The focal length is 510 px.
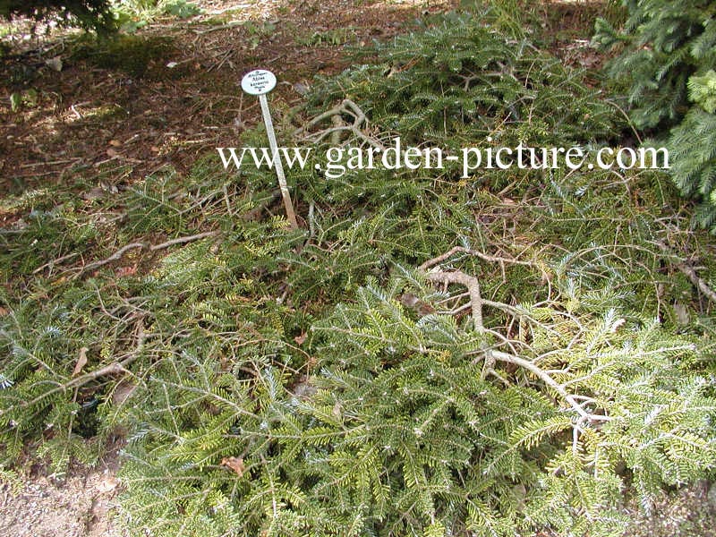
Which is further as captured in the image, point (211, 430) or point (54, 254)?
point (54, 254)

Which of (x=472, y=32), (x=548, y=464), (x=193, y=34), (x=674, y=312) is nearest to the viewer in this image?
(x=548, y=464)

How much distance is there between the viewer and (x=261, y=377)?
2043 millimetres

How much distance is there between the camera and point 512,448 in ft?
5.23

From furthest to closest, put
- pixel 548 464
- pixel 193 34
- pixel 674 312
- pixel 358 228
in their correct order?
1. pixel 193 34
2. pixel 358 228
3. pixel 674 312
4. pixel 548 464

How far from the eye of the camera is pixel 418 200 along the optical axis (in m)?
2.72

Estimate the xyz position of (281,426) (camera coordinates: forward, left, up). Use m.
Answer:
(1.84, 0.28, -0.57)

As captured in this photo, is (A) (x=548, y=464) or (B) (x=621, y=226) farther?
(B) (x=621, y=226)

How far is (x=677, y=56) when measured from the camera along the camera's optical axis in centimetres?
254

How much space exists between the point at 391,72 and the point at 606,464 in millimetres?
2819

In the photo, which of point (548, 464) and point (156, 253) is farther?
point (156, 253)

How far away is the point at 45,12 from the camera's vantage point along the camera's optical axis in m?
3.90

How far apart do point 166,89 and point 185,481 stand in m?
3.43

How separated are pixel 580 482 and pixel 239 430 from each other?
115 centimetres

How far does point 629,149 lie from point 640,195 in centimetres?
32

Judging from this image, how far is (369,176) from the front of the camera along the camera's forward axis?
2828mm

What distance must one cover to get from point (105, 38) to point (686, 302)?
177 inches

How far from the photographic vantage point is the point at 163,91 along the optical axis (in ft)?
13.7

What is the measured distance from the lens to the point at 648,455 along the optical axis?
1501mm

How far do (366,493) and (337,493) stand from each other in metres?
0.11

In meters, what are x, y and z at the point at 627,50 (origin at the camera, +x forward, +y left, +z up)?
(3.04, -1.60, 1.29)

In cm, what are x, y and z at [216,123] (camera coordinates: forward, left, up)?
(381, 106, 108)

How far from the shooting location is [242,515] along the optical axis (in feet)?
5.51
